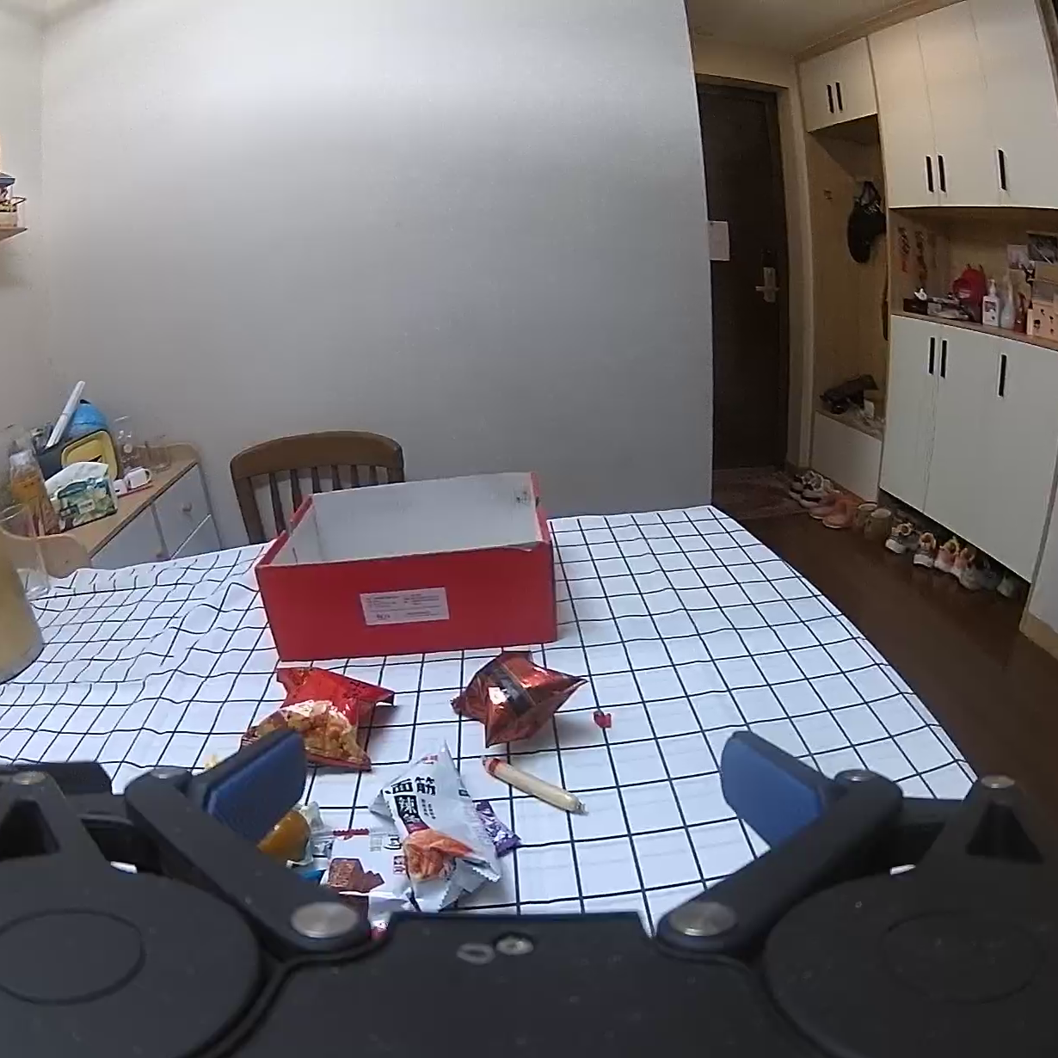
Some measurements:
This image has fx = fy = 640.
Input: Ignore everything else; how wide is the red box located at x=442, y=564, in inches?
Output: around 10.8 inches
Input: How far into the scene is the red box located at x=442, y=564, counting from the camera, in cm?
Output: around 56.6 centimeters
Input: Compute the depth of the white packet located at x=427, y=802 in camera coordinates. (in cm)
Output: around 39.2 centimeters
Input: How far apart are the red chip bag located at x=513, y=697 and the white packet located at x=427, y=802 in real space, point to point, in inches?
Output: around 4.2 inches
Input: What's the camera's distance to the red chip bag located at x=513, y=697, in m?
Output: around 0.465 meters
